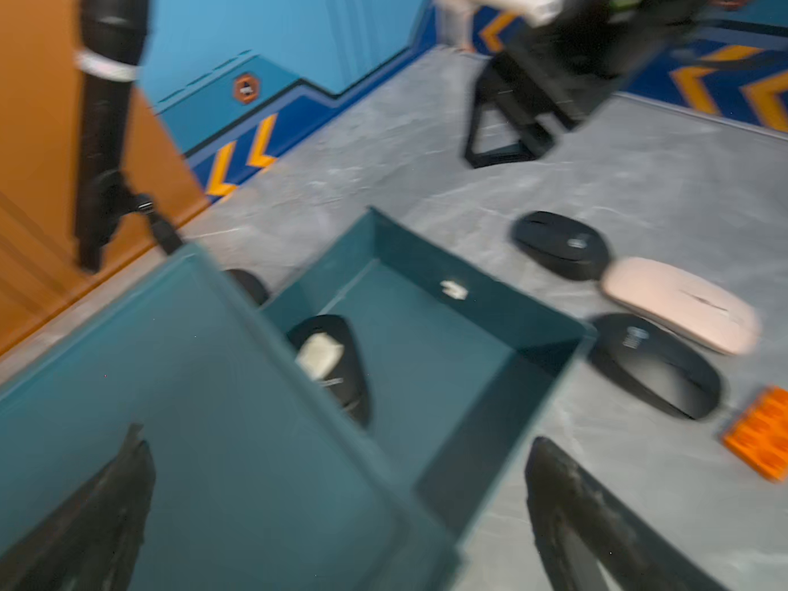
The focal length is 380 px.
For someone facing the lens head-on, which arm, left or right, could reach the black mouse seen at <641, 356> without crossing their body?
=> left
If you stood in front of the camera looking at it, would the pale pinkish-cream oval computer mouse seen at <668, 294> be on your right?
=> no
